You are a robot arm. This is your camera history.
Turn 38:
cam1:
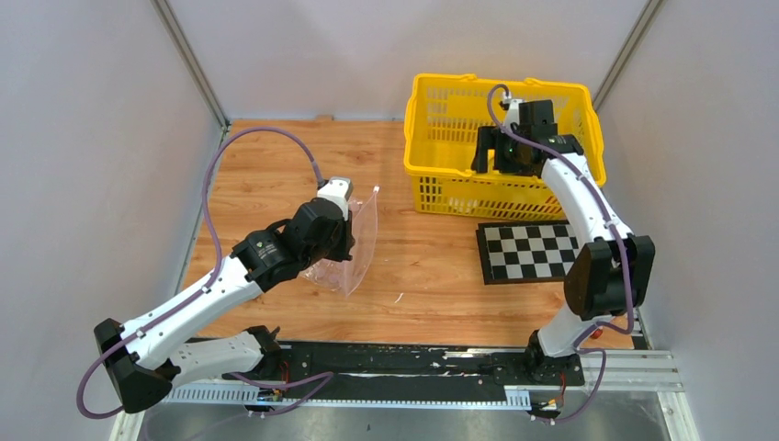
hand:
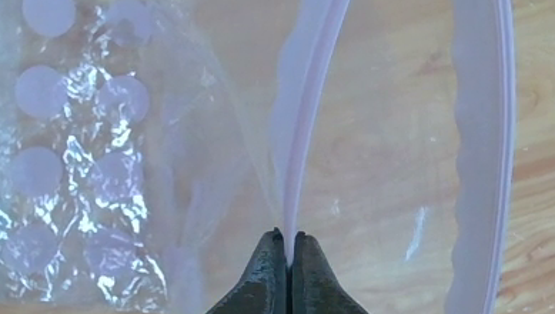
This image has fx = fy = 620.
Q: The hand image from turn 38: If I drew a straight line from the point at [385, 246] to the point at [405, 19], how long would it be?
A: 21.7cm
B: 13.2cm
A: B
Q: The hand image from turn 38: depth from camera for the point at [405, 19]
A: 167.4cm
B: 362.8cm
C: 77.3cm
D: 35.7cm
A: D
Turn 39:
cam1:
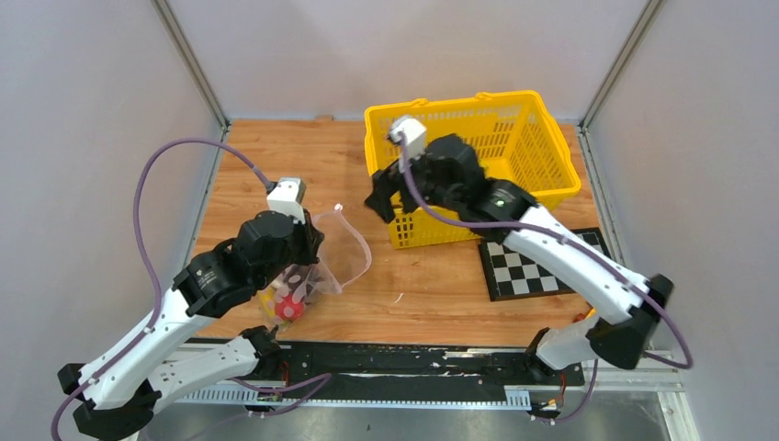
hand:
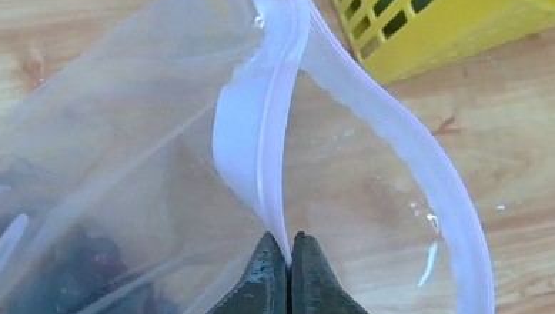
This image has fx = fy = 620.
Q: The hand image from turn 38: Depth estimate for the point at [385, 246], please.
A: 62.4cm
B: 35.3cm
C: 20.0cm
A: B
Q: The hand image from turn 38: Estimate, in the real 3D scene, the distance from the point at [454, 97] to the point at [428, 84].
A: 1.8cm.
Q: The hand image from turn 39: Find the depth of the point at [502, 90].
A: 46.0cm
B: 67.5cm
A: A
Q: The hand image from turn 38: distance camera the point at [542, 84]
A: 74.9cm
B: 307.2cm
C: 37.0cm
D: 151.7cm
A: C
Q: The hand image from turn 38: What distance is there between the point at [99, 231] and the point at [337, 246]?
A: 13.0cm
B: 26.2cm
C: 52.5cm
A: A
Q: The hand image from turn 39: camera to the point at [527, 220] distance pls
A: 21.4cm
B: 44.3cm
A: B
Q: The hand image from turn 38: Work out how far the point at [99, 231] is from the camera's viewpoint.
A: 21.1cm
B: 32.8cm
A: B
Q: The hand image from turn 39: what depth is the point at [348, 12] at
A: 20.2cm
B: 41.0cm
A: B
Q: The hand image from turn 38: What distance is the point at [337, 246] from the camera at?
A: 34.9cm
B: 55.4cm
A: A
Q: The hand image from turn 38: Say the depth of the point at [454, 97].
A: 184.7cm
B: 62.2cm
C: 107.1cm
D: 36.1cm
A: D
